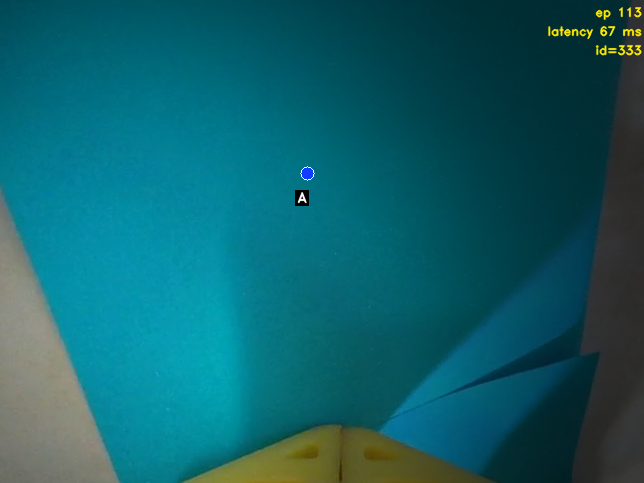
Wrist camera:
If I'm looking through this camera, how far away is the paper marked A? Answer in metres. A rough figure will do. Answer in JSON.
{"result_m": 0.08}

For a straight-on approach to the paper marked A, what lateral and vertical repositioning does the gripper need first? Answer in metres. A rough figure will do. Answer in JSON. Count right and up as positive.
{"right_m": -0.01, "up_m": 0.05}

